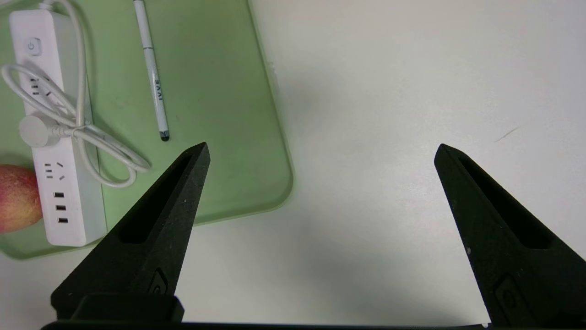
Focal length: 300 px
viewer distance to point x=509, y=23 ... 25.3 centimeters
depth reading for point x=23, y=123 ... 28.1 centimeters
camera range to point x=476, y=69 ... 26.3 centimeters
